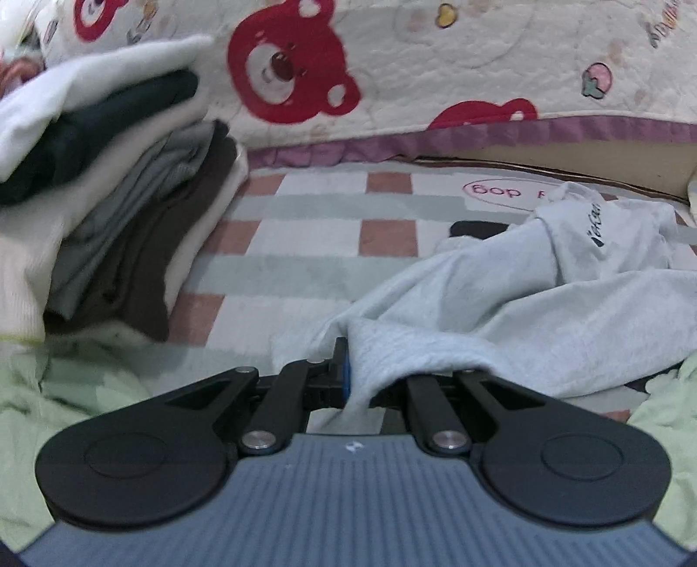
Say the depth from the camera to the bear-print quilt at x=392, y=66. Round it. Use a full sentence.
The depth of the bear-print quilt at x=392, y=66 is 44 centimeters.
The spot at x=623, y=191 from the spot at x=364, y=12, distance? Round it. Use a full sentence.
The 3D distance between the spot at x=623, y=191 and the spot at x=364, y=12 comes to 59 centimeters.
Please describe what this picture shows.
A black gripper holds part of a pale garment on a checked fabric surface, with a stack of folded clothes on the left and a white covering printed with red bears behind.
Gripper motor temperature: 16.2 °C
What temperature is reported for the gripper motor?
16.2 °C
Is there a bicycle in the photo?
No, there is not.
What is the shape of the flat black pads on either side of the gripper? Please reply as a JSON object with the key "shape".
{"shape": "rounded"}
